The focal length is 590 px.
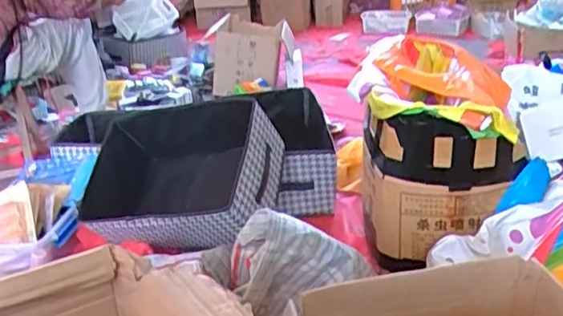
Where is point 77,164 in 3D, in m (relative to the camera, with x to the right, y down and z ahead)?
(-0.620, 0.018, 1.802)

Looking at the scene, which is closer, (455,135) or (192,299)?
(192,299)

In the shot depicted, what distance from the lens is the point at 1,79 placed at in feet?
7.270

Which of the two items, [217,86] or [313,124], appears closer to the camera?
[313,124]

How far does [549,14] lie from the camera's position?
7.983 feet

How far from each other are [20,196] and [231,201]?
0.666 m

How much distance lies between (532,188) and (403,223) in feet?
0.895

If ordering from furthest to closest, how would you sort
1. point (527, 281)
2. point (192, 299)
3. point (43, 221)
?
point (43, 221) > point (527, 281) > point (192, 299)

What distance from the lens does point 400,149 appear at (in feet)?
3.885

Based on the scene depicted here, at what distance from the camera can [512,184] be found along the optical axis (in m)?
1.196

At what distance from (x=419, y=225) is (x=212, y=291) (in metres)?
0.723

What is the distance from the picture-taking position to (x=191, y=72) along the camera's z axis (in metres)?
2.530

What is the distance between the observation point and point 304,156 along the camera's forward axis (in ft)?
5.078

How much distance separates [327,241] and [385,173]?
9.42 inches

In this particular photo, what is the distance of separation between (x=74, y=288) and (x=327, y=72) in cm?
219.5

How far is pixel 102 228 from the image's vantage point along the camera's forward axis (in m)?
1.421

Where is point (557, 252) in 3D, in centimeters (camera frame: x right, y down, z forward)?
(54.9, 18.7, 118.0)

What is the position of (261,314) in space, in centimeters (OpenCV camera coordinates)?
(-3.9, 29.9, 113.2)

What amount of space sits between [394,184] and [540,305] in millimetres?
458

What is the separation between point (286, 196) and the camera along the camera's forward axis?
1.586m

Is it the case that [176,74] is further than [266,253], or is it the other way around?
[176,74]

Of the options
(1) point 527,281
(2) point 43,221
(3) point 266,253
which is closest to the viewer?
(1) point 527,281

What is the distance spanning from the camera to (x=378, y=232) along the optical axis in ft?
4.313
